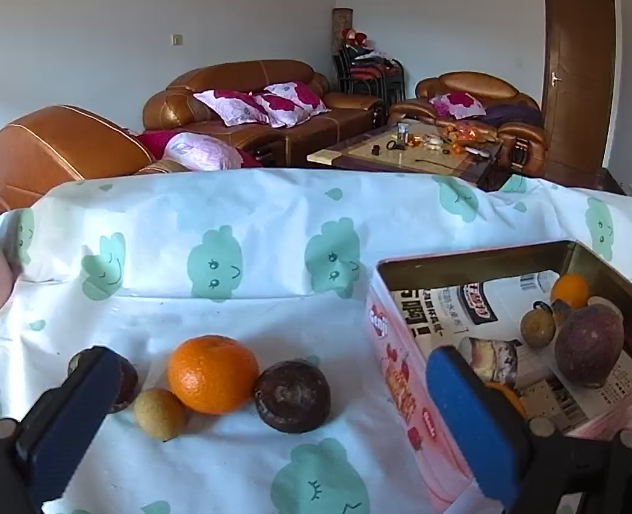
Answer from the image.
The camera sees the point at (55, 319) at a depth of 21.0 cm.
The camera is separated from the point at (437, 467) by 13.6 cm.
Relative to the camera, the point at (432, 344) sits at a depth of 22.7 cm.
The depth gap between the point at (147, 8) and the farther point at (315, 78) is 149.9 cm.
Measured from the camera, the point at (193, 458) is 15.5 cm away.
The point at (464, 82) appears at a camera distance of 338.3 cm.
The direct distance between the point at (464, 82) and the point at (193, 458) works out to 411.6 cm.
